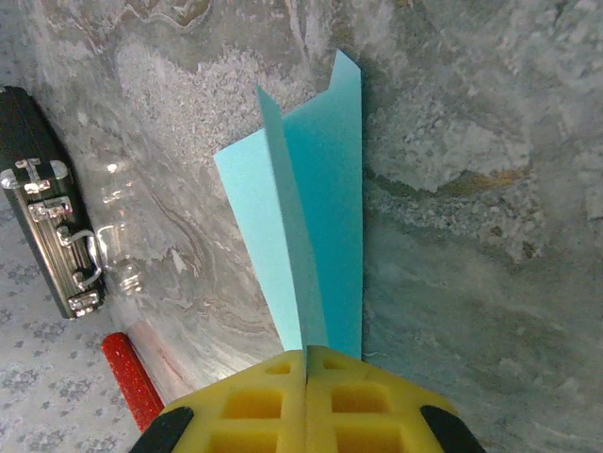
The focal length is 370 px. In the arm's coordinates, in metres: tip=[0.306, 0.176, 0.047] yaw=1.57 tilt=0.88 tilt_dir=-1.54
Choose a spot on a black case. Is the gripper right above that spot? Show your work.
Black case: at (36, 176)
Where the gripper would land: (387, 312)
Gap right in the picture ≈ -0.432 m
Gap up in the picture ≈ -0.050 m (measured parallel to the ground, though from here the point appears above the landing spot)
Picture right, in the arm's axes = (cos(yaw), sin(yaw)) = (cos(1.57), sin(1.57)) = (0.001, 1.000)
Picture up, in the arm's axes = (-sin(yaw), cos(yaw)) = (-1.000, 0.001)
Move = gap right × picture right + gap up × picture up = -0.432 × (0.001, 1.000) + (-0.050) × (-1.000, 0.001) = (0.050, -0.432) m
Goal = tip + move = (0.306, 0.176) + (0.050, -0.432) = (0.356, -0.256) m
Length of the move = √(0.050² + (-0.432)²) = 0.435 m
Lined up (within 0.02 m)? 0.435 ≥ 0.02, so no
